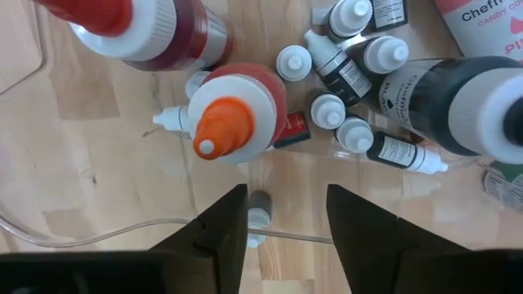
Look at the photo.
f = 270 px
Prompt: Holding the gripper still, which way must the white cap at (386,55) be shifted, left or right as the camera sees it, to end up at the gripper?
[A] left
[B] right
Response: [A] left

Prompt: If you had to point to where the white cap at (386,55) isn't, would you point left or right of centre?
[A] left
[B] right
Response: [A] left

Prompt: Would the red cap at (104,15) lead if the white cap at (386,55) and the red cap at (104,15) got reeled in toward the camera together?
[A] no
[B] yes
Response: [B] yes

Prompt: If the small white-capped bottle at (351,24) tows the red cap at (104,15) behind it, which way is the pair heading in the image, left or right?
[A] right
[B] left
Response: [A] right

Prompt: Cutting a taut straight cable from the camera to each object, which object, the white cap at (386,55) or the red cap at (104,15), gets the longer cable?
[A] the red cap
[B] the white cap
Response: [B] the white cap

